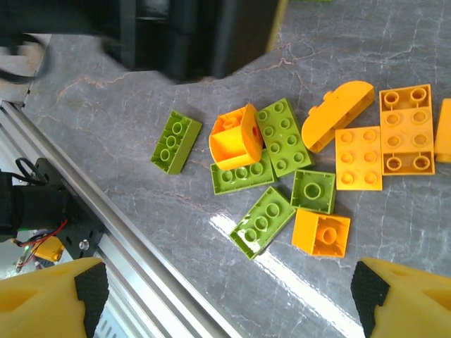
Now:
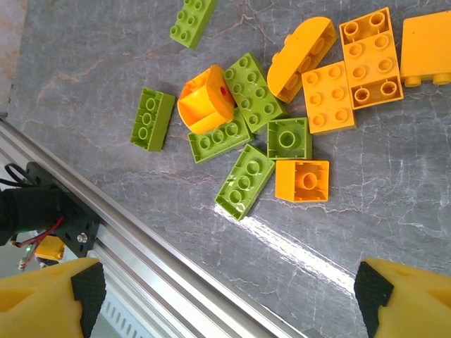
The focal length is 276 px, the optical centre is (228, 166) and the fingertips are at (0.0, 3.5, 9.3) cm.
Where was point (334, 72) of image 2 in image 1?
[369, 136]
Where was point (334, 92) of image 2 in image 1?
[366, 155]
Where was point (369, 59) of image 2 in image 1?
[405, 130]
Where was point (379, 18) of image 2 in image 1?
[420, 93]
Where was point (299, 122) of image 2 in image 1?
[327, 177]
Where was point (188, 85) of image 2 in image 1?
[220, 120]
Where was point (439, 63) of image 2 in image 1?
out of view
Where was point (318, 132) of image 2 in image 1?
[344, 190]
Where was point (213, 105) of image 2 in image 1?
[245, 147]
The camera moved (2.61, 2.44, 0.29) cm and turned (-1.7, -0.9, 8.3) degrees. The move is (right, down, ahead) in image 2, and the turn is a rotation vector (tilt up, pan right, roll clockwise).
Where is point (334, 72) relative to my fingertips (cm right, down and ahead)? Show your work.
In image 1: (369, 136)
Lens distortion: small
Corrected for the turn = (369, 136) rotated by (1.7, 0.9, -8.3) degrees = (369, 107)
Disparity in x = 369 - 334 = 35 px
Pixels from centre = 369 - 228 = 141 px
Depth = (focal length * move right - pixels from centre * move ahead) / disparity = (276 * 2.61 - 141 * 0.29) / 35 = (720.36 - 40.89) / 35 = 679.47 / 35 = 19.4 cm
Right of the camera = (x - centre x) * depth / focal length = (334 - 228) * 19.4 / 276 = 7.5 cm
Down from the camera = (y - centre y) * depth / focal length = (72 - 166) * 19.4 / 276 = -6.6 cm
From the fingertips = (right, down, depth) - fingertips = (7.5, -6.6, 19.4) - (0.0, 3.5, 9.3) = (7.5, -10.1, 10.1) cm
Between the fingers? no
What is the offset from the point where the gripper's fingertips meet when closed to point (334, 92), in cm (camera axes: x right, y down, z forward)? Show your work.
In image 1: (366, 155)
Lens distortion: small
Corrected for the turn = (366, 155) rotated by (1.7, 0.9, -8.3) degrees = (368, 126)
Disparity in x = 368 - 334 = 34 px
Pixels from centre = 368 - 228 = 140 px
Depth = (focal length * move right - pixels from centre * move ahead) / disparity = (276 * 2.61 - 140 * 0.29) / 34 = (720.36 - 40.6) / 34 = 679.76 / 34 = 20.0 cm
Right of the camera = (x - centre x) * depth / focal length = (334 - 228) * 20.0 / 276 = 7.7 cm
Down from the camera = (y - centre y) * depth / focal length = (92 - 166) * 20.0 / 276 = -5.4 cm
From the fingertips = (right, down, depth) - fingertips = (7.7, -5.4, 20.0) - (0.0, 3.5, 9.3) = (7.7, -8.9, 10.7) cm
Between the fingers? no
